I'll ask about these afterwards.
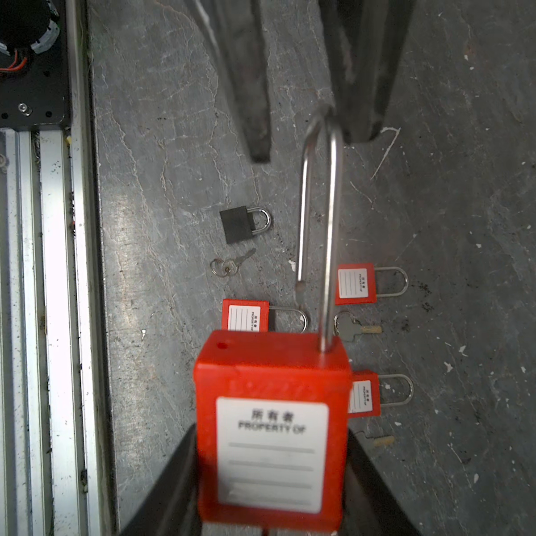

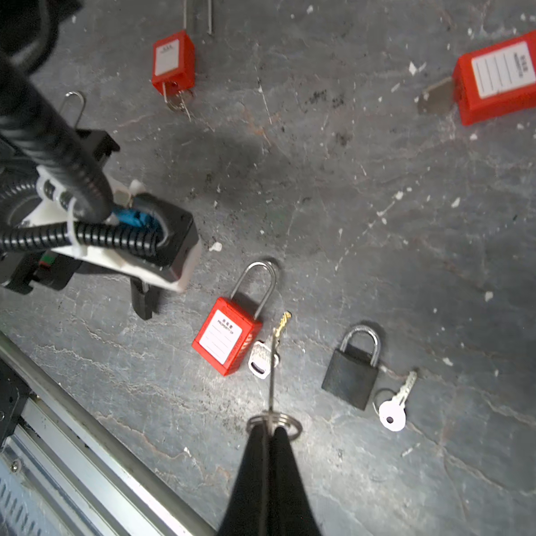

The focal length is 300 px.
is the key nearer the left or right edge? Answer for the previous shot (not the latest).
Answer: right
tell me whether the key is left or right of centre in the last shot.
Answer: right
